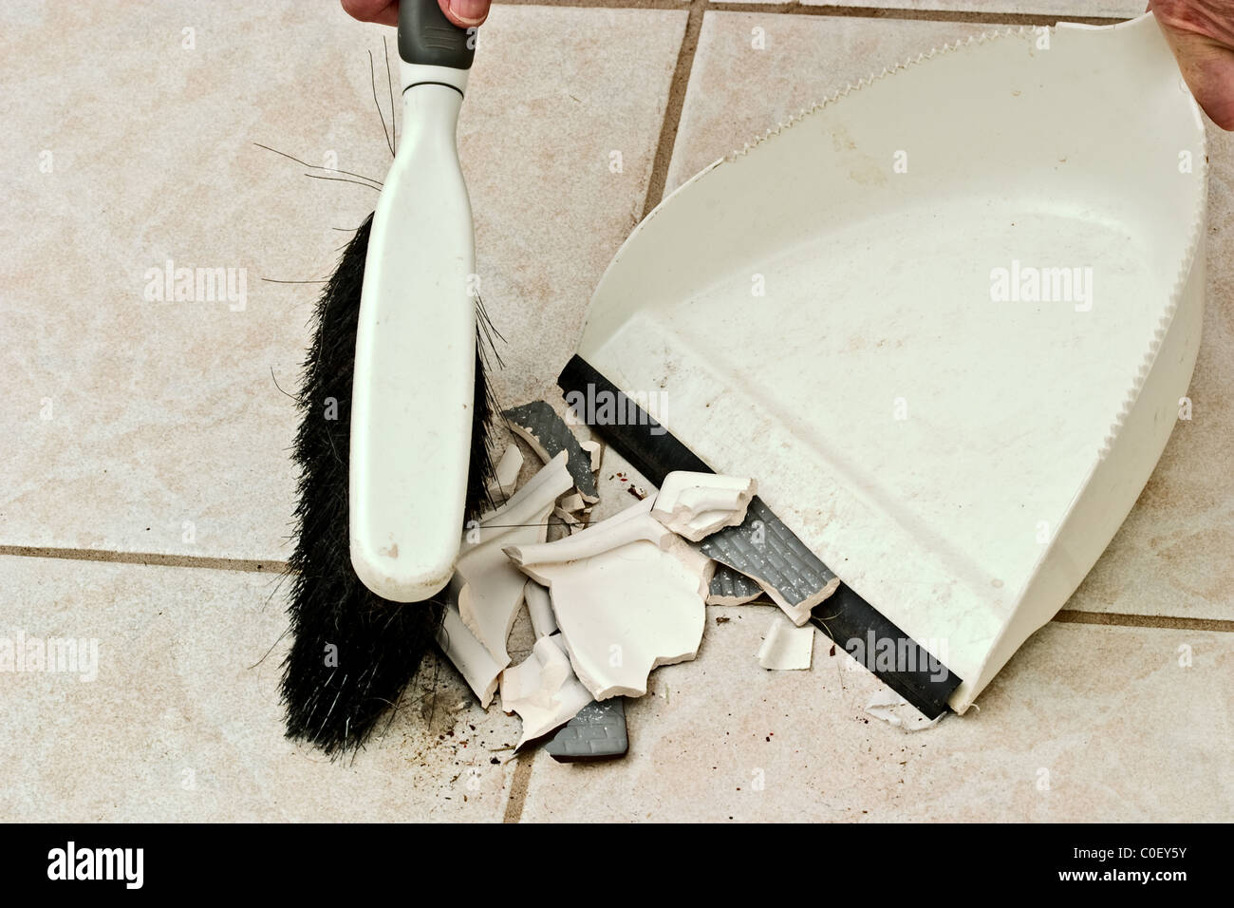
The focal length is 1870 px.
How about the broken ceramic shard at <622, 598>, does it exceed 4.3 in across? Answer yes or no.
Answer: no
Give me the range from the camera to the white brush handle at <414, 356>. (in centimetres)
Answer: 69.8 cm
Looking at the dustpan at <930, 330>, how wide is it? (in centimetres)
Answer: 24.0 cm
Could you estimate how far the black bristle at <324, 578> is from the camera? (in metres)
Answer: 0.743 m
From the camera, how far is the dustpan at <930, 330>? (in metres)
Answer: 0.853 m
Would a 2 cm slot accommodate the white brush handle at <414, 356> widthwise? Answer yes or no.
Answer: no
